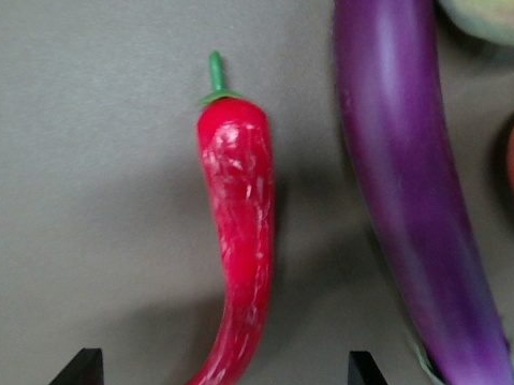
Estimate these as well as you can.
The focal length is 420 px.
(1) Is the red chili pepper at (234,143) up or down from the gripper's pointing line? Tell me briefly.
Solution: Move the gripper up.
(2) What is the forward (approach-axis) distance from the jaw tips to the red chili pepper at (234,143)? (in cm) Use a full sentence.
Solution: In the pointing direction, the distance still to close between the jaws and the red chili pepper at (234,143) is 0.6 cm.
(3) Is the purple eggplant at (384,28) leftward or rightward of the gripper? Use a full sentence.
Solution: To grasp the purple eggplant at (384,28), the jaws have to slide right.
